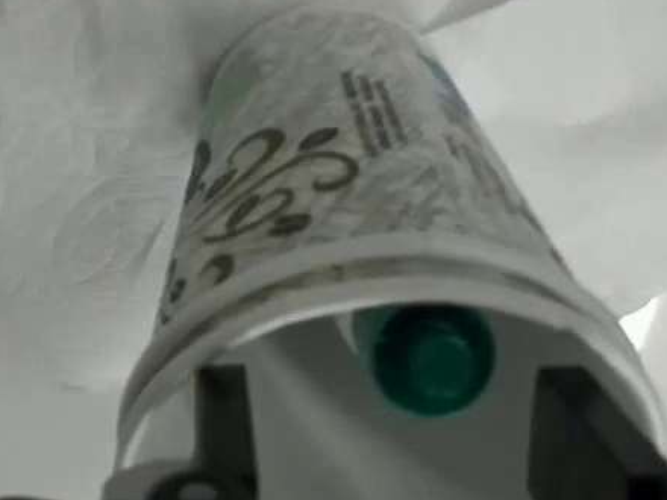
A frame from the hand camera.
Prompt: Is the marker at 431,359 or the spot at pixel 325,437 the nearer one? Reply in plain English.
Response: The closer one is the marker at 431,359.

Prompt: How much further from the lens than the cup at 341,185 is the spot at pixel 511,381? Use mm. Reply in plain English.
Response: 38 millimetres behind.

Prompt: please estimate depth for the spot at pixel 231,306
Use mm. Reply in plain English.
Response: Estimated at 161 millimetres.

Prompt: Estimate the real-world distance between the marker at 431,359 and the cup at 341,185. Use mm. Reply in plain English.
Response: Approximately 31 millimetres.

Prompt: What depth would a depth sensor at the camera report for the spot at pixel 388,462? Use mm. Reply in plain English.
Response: The depth is 232 millimetres.

